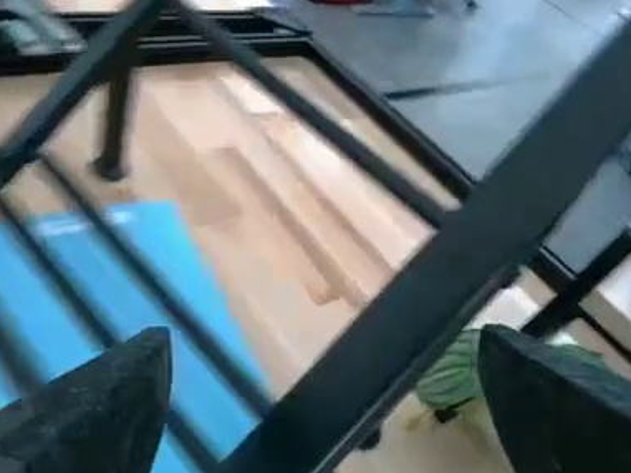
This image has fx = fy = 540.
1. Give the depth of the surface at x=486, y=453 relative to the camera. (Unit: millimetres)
354 millimetres
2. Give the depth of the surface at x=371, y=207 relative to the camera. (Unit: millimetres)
502 millimetres
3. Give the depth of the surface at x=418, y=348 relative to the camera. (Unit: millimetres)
106 millimetres
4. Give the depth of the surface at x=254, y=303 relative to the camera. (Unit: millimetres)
377 millimetres
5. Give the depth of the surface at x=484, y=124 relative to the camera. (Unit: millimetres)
2663 millimetres
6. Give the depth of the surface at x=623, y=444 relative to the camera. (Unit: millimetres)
70 millimetres
